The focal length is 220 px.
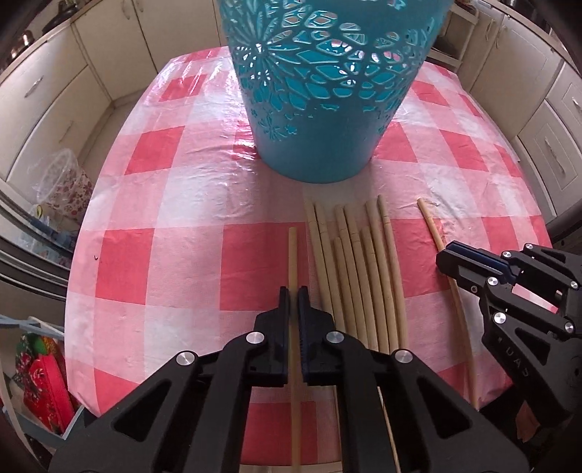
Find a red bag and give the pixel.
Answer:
(44, 382)

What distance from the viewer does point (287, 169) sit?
15.3cm

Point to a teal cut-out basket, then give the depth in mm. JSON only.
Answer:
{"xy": [320, 91], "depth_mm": 83}

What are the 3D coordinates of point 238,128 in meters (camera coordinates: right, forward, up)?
(-0.046, 0.181, 0.097)

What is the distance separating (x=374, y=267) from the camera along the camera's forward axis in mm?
134

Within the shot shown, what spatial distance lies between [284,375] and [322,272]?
7.5 centimetres

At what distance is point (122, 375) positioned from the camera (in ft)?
0.33

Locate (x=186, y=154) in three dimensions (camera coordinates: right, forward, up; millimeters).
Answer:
(-89, 170, 71)

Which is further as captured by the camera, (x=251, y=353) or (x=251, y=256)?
(x=251, y=256)

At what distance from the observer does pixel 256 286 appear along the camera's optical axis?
0.13m

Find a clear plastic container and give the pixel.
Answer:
(66, 182)

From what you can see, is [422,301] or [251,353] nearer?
[251,353]

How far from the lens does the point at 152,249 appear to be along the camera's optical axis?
137 millimetres

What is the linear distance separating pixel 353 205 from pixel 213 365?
0.430ft

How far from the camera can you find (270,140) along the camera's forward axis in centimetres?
13.3

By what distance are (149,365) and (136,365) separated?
1.2 centimetres

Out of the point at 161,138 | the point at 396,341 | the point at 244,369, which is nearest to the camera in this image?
the point at 244,369

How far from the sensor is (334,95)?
0.08m

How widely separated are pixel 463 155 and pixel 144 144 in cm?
33.4

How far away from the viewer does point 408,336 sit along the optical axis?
0.12 metres
